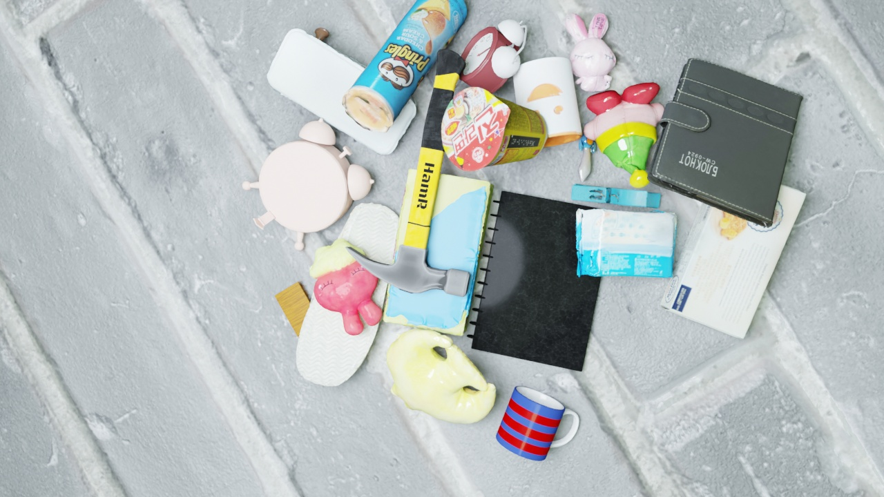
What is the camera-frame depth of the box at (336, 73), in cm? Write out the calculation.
Edges: (276, 51), (406, 132)
Actual span parallel to the image plane ≈ 21.5 cm
Apparent span = √((406 − 276)² + (132 − 51)²) = 153 px
Focal length ≈ 630 px
Distance from the camera = focal length × actual span / apparent span = 630 × 21.5 / 153 = 88.5 cm
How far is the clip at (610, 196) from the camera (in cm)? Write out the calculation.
Edges: (571, 192), (660, 200)
Actual span parallel to the image plane ≈ 12.1 cm
Apparent span = √((660 − 571)² + (200 − 192)²) = 89 px
Distance from the camera = focal length × actual span / apparent span = 630 × 12.1 / 89 = 85.7 cm
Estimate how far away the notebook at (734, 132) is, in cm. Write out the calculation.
Edges: (662, 119), (787, 161)
Actual span parallel to the image plane ≈ 17.1 cm
Apparent span = √((787 − 662)² + (161 − 119)²) = 132 px
Distance from the camera = focal length × actual span / apparent span = 630 × 17.1 / 132 = 81.6 cm
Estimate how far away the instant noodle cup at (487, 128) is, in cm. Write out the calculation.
Edges: (441, 128), (546, 128)
Actual span parallel to the image plane ≈ 13.3 cm
Apparent span = 546 − 441 = 105 px
Distance from the camera = focal length × actual span / apparent span = 630 × 13.3 / 105 = 79.8 cm
